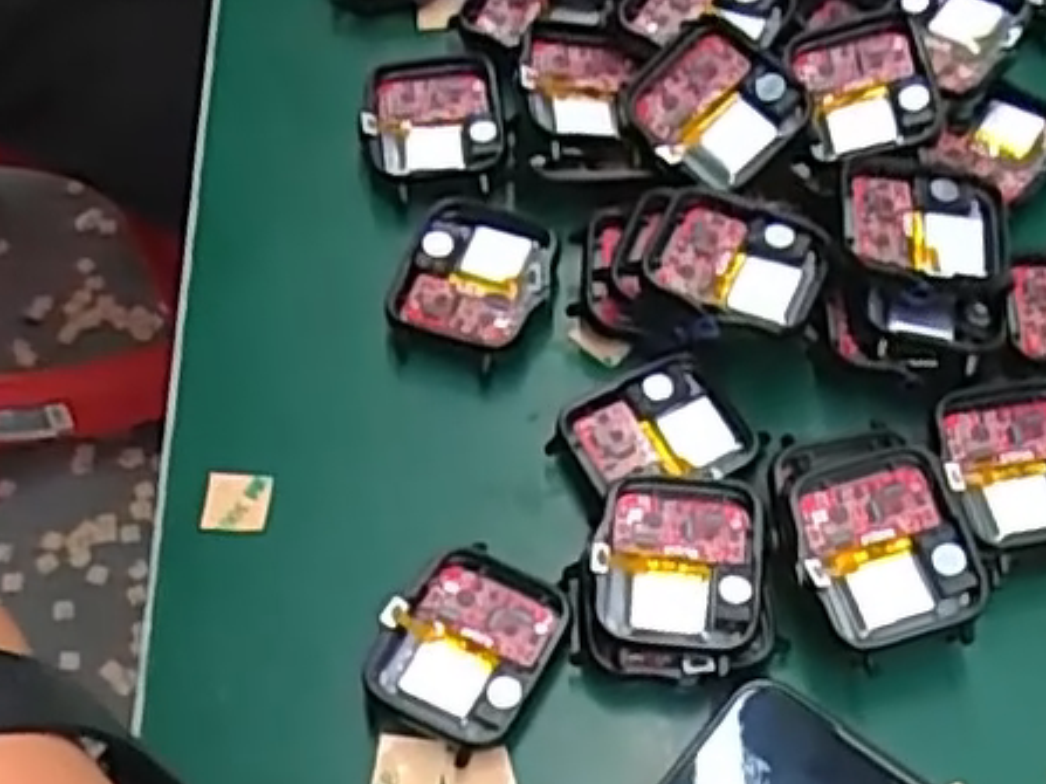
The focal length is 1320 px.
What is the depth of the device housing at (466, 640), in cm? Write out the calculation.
Edge pixels: (480, 546), (380, 731)
Actual size ≈ 4.8 cm
Size in the image = √((480 - 380)² + (731 - 546)²) = 210 px
Distance = focal length · actual size / size in the image = 1320 · 4.8 / 210 = 30.2 cm
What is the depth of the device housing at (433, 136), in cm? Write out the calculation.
Edge pixels: (358, 127), (506, 128)
Actual size ≈ 4.1 cm
Size in the image = √((506 - 358)² + (128 - 127)²) = 148 px
Distance = focal length · actual size / size in the image = 1320 · 4.1 / 148 = 36.6 cm
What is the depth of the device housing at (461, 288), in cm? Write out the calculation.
Edge pixels: (471, 201), (401, 355)
Actual size ≈ 4.4 cm
Size in the image = √((471 - 401)² + (355 - 201)²) = 169 px
Distance = focal length · actual size / size in the image = 1320 · 4.4 / 169 = 34.4 cm
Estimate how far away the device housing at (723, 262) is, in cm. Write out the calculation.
Edge pixels: (655, 231), (816, 297)
Actual size ≈ 4.2 cm
Size in the image = √((816 - 655)² + (297 - 231)²) = 174 px
Distance = focal length · actual size / size in the image = 1320 · 4.2 / 174 = 31.9 cm
